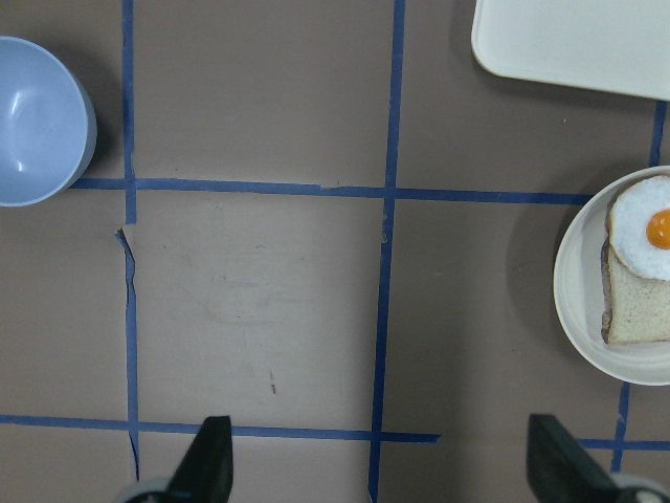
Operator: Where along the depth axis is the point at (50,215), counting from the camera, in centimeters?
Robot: 45.5 centimetres
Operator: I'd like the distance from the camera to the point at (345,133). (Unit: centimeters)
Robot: 44.4 centimetres
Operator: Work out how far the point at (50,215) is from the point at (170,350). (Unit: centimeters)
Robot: 16.9 centimetres
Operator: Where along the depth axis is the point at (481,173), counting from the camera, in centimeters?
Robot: 44.8 centimetres
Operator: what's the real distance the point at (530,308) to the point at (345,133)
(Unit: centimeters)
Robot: 24.0 centimetres
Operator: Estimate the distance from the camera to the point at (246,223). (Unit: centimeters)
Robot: 45.5 centimetres
